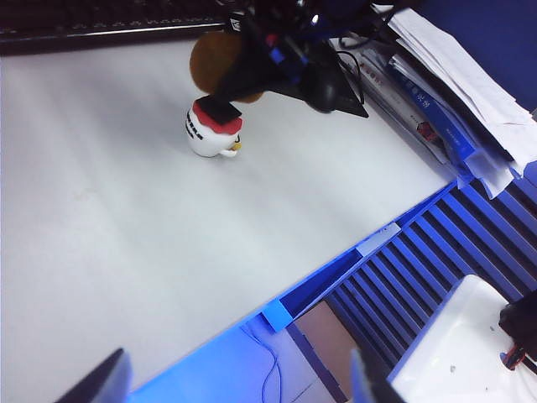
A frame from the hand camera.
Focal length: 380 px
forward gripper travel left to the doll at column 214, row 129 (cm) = 29
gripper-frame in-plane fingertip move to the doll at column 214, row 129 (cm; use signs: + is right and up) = (-5, -4)
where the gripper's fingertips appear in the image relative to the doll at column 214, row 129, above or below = below
